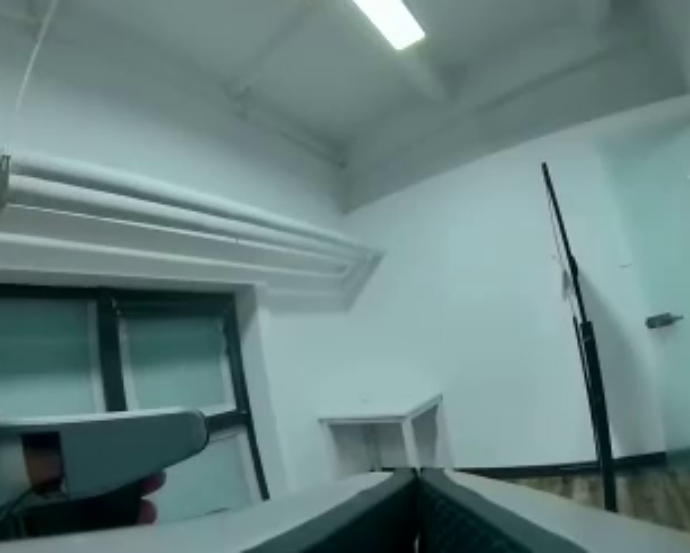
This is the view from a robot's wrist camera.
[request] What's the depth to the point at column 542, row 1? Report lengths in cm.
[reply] approximately 193.0cm
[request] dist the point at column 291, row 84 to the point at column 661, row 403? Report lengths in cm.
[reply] approximately 362.4cm
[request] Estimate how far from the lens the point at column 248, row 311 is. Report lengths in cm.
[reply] approximately 247.8cm
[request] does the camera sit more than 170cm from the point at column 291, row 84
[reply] yes
